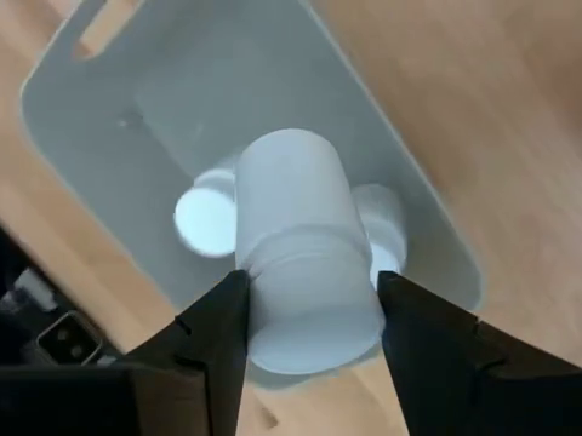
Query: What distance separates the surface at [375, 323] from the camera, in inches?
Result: Estimated at 3.6 in.
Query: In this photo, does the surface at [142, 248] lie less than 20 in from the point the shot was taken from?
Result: yes
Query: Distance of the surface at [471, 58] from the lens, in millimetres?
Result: Close to 206 mm.
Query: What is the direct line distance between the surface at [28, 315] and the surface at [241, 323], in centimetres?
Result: 31.9 cm
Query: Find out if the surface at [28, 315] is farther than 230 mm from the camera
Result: yes
